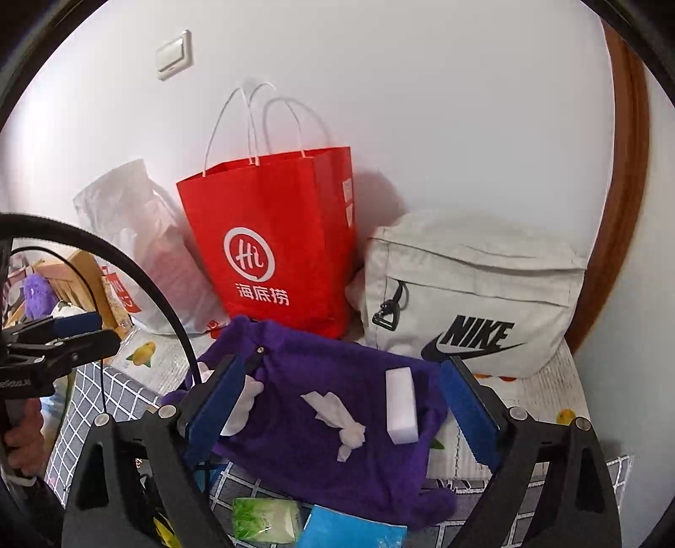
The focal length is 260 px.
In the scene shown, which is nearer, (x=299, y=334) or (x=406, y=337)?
(x=406, y=337)

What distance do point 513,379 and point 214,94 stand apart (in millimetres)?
658

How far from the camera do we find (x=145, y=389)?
31.2cm

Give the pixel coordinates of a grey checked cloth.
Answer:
[85, 405]

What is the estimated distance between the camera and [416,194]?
0.368m

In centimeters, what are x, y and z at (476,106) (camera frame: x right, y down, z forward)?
(18.8, -25.4, 26.4)

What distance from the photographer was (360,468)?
23.6cm

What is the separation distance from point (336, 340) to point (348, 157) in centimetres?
25.4

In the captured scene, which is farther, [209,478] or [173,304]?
[173,304]

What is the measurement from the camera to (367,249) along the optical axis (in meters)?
0.339

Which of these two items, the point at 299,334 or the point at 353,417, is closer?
the point at 353,417

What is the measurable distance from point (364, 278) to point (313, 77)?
0.312m

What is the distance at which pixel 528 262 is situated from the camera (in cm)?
26.6

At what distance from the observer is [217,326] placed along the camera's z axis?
44.5 centimetres

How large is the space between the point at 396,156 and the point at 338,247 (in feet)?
0.534

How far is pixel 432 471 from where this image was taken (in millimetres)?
229

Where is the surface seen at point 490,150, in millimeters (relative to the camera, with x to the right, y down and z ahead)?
(216, -201, 298)

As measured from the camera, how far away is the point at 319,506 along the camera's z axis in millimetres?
169
